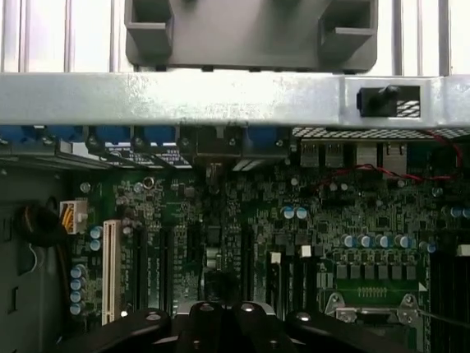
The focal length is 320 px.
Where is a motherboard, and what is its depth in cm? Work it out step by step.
Position in the image: (290, 235)
Edges: (83, 234), (430, 258)
Size in pixels = √((430 - 83)² + (258 - 234)²) = 348 px
Actual size ≈ 26.7 cm
Distance = focal length × actual size / size in pixels = 320 × 26.7 / 348 = 24.6 cm
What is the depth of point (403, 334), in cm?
24.1
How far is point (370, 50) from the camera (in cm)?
26.7
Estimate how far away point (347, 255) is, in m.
0.245
